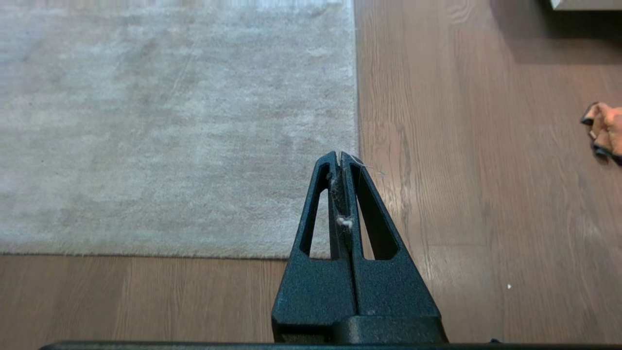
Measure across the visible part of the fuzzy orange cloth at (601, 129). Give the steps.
Physical size ~ 12.9 cm
Opposite edges: (601, 102), (601, 156)
Size in the image = 156 - 102 = 54 px
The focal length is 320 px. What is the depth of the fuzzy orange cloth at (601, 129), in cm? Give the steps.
Depth = focal length * physical size / size in the image = 320 * 12.9 / 54 = 76.4 cm
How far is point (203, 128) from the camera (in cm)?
77.7
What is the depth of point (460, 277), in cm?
64.9
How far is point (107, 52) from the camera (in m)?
0.860
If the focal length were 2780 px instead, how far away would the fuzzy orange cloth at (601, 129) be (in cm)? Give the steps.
Depth = focal length * physical size / size in the image = 2780 * 12.9 / 54 = 664.1 cm
